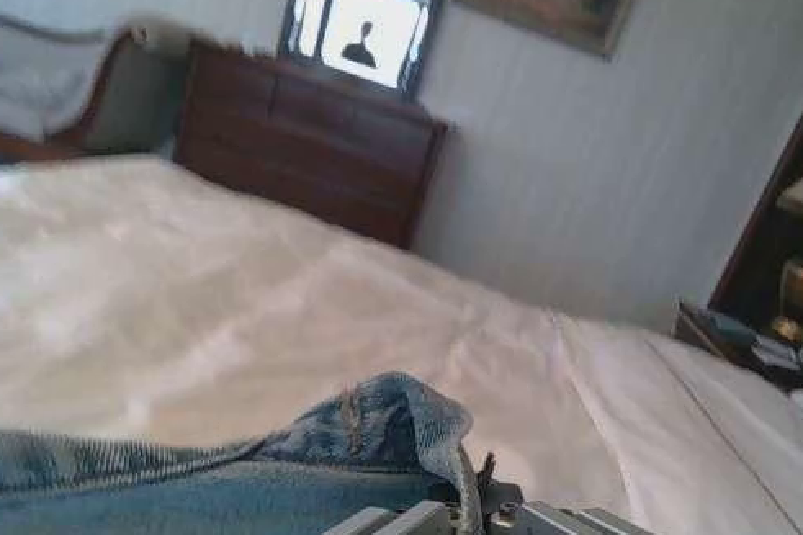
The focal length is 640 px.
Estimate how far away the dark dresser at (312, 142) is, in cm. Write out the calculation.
Physical size ≈ 111.6 cm
Edges: (186, 99), (429, 183)
Size in the image = sqrt((429 - 186)^2 + (183 - 99)^2) = 257 px
Distance = focal length * physical size / size in the image = 640 * 111.6 / 257 = 277.9 cm
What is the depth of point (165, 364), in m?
0.670
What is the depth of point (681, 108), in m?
3.060
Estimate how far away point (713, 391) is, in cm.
104.6
